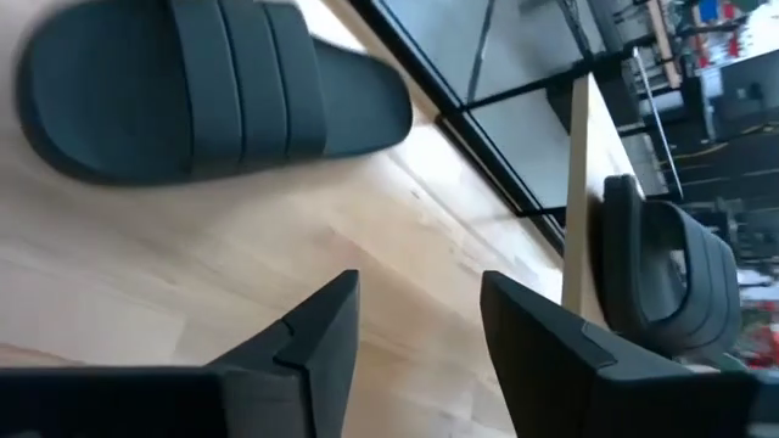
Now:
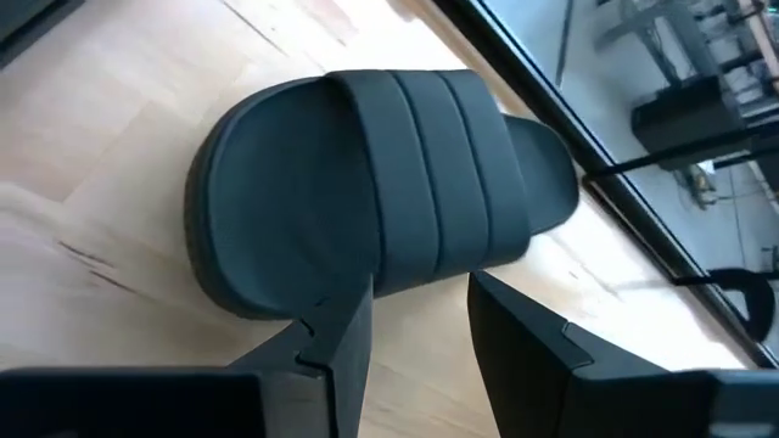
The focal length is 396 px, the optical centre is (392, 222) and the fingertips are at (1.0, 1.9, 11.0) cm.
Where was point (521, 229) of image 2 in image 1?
[317, 127]
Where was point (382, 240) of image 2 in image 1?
[191, 124]
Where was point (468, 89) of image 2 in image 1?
[283, 19]
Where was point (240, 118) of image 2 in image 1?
[61, 14]
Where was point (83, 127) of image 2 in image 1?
out of view
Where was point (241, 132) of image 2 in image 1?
[62, 27]
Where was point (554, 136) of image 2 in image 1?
[396, 74]
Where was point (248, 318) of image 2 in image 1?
[81, 179]
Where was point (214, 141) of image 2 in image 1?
[36, 32]
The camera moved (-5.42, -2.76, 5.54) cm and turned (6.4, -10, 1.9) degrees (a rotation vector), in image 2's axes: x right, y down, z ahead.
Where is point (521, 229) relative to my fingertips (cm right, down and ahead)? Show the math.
In image 1: (317, 127)
Lens distortion: small
With the camera's turn undone = (317, 127) rotated by (-6.4, 10, -1.9) degrees = (386, 175)
Disparity in x = 386 - 521 = -135 px
Pixels from centre = 386 - 392 = -6 px
Depth = (focal length × move right - pixels from centre × move ahead) / disparity = (396 × (-5.42) - (-6) × 5.54) / (-135) = (-2146.32 - (-33.24)) / (-135) = -2113.08 / (-135) = 15.7 cm
Right of the camera = (x - centre x) × depth / focal length = (521 - 392) × 15.7 / 396 = 5.1 cm
Down from the camera = (y - centre y) × depth / focal length = (229 - 222) × 15.7 / 396 = 0.3 cm
From the fingertips = (right, down, depth) - fingertips = (5.1, 0.3, 15.7) - (1.0, 1.9, 11.0) = (4.1, -1.6, 4.7) cm
If I closed now, would that point be between the fingertips? no
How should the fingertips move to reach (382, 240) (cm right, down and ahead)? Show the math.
In image 1: (191, 124)
Lens distortion: small
With the camera's turn undone = (191, 124) rotated by (-6.4, 10, -1.9) degrees = (272, 180)
Disparity in x = 272 - 382 = -110 px
Pixels from centre = 272 - 392 = -120 px
Depth = (focal length × move right - pixels from centre × move ahead) / disparity = (396 × (-5.42) - (-120) × 5.54) / (-110) = (-2146.32 - (-664.8)) / (-110) = -1481.52 / (-110) = 13.5 cm
Right of the camera = (x - centre x) × depth / focal length = (382 - 392) × 13.5 / 396 = -0.3 cm
Down from the camera = (y - centre y) × depth / focal length = (240 - 222) × 13.5 / 396 = 0.6 cm
From the fingertips = (right, down, depth) - fingertips = (-0.3, 0.6, 13.5) - (1.0, 1.9, 11.0) = (-1.3, -1.3, 2.5) cm
If I closed now, would that point be between the fingertips? no
